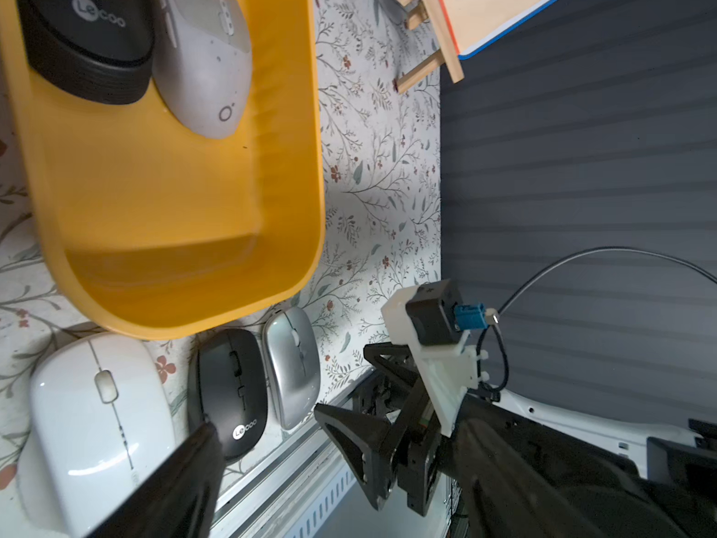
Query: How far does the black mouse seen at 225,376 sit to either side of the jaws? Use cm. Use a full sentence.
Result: The lateral offset of the black mouse seen at 225,376 from the gripper fingertips is 8 centimeters to the left.
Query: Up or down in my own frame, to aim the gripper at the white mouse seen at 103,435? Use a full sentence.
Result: For pointing at the white mouse seen at 103,435, the required vertical shift in the end effector's frame is down.
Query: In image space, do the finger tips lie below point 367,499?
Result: No.
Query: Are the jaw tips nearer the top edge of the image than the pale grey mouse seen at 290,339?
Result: No.
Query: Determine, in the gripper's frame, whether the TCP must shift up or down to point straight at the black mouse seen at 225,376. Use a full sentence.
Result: In the tool frame, the vertical direction toward the black mouse seen at 225,376 is down.
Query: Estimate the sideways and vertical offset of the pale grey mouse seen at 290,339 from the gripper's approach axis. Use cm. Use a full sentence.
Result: In the gripper frame, pointing the fingers straight at the pale grey mouse seen at 290,339 calls for a shift of 4 centimeters to the left and 9 centimeters down.
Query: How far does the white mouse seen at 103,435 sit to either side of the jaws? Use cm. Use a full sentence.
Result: The lateral offset of the white mouse seen at 103,435 from the gripper fingertips is 12 centimeters to the left.
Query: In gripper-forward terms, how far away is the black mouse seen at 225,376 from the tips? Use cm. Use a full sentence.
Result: In the gripper's forward direction, the gap from the tips to the black mouse seen at 225,376 measures 10 centimeters.
